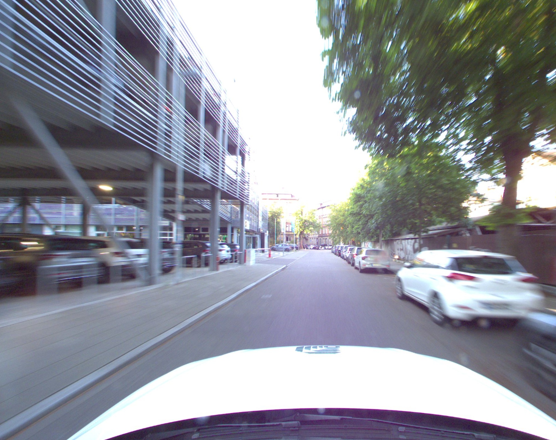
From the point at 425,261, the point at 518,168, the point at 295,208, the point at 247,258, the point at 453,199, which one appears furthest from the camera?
the point at 295,208

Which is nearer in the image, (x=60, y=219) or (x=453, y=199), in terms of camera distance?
(x=453, y=199)

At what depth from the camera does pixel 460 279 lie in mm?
4502

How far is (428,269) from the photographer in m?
5.52

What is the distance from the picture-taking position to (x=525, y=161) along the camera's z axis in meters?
8.84

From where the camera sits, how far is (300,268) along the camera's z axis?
694 inches

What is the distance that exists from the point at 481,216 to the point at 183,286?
10393 millimetres

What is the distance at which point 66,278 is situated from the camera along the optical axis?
8.05 metres

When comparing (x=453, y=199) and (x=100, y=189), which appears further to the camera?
(x=100, y=189)

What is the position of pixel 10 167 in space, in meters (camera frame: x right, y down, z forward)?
(-14.13, -2.69, 17.00)

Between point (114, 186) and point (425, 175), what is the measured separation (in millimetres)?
20362

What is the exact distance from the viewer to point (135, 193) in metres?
21.7

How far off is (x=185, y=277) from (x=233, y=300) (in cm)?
437

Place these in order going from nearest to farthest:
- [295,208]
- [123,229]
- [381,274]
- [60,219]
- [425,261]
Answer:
[425,261] → [381,274] → [60,219] → [123,229] → [295,208]

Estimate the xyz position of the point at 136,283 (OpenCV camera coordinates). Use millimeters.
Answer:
(-4645, 2142, 9692)

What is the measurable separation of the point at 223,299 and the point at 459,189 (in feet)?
44.5

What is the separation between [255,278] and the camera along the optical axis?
1170 cm

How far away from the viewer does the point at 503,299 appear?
4198mm

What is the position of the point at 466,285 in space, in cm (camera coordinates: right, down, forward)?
(342, 116, 446)

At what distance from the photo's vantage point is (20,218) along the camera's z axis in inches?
1303

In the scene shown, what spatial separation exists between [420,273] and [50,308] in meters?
7.73

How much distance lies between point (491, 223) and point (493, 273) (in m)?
5.66
